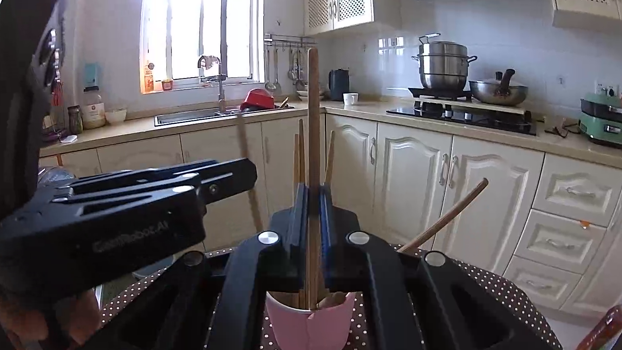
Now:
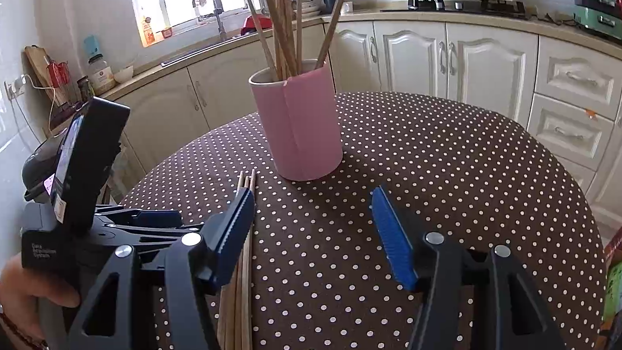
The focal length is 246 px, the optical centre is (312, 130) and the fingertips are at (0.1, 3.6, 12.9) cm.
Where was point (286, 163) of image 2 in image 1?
[292, 349]
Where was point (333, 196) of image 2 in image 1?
out of view
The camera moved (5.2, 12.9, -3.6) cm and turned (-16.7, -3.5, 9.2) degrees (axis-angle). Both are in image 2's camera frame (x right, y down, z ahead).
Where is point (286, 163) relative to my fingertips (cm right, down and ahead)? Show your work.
Match in image 1: (292, 349)
Lens distortion: too large to triangulate
Depth ≈ 27.1 cm
Right of the camera = (x − centre x) × depth / focal length = (286 − 312) × 27.1 / 246 = -2.9 cm
Down from the camera = (y − centre y) × depth / focal length = (163 − 130) × 27.1 / 246 = 3.6 cm
Offset = (right, down, depth) − fingertips = (-2.9, 3.6, 27.1) − (0.1, 3.6, 12.9) = (-3.0, 0.0, 14.2) cm
Would the fingertips close on that exact spot? no
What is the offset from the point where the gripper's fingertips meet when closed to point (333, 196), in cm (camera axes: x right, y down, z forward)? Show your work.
Match in image 1: out of view, so can't triangulate
Depth ≈ 24.6 cm
Right of the camera ≈ 2.2 cm
Down from the camera ≈ 6.8 cm
Offset = (right, down, depth) − fingertips = (2.2, 6.8, 24.6) − (0.1, 3.6, 12.9) = (2.1, 3.2, 11.7) cm
Would the fingertips close on that exact spot? no
